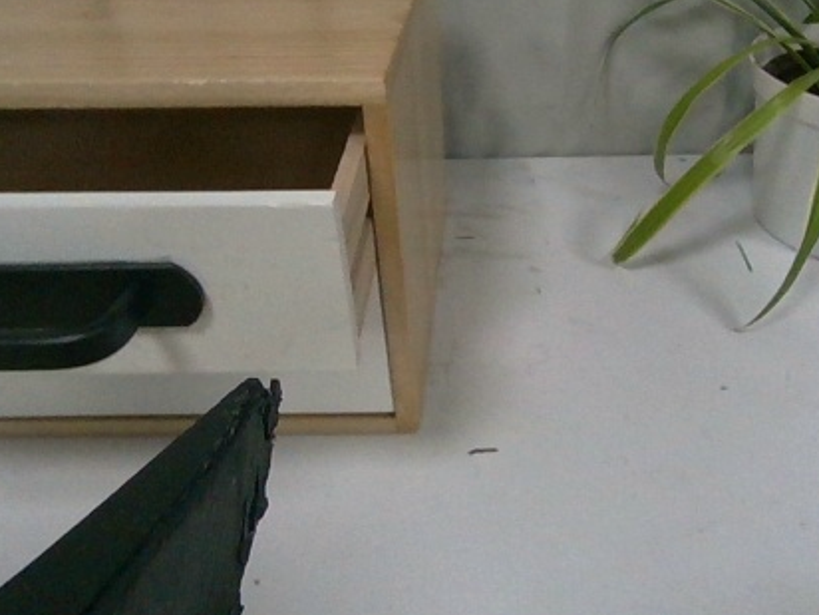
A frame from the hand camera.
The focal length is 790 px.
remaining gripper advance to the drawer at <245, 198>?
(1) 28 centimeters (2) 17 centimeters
(2)
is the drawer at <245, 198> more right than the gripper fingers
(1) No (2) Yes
(1)
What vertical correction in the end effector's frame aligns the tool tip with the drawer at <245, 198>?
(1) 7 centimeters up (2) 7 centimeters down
(2)
